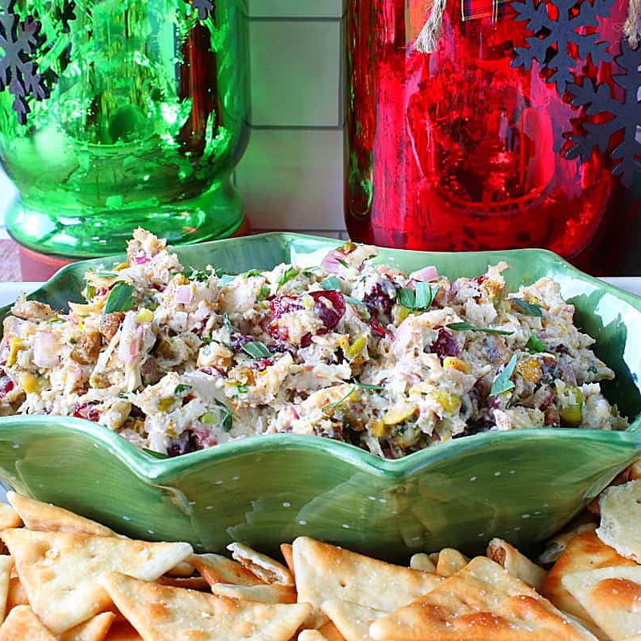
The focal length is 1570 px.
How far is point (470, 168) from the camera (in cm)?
62.4
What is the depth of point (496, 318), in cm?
51.6
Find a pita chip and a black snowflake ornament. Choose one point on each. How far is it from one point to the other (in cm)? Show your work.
Pita chip: pixel (79, 570), depth ≈ 46.3 cm
Black snowflake ornament: pixel (629, 112), depth ≈ 60.9 cm
Offset in the image plane ≈ 24.4 cm
Depth offset = 60.9 - 46.3 = 14.6 cm
Straight-line distance = √(offset in the image plane² + depth offset²) = √(24.4² + 14.6²) = 28.4 cm
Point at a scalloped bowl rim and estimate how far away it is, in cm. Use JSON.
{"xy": [339, 447], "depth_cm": 44.1}
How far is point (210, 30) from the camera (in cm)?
65.2
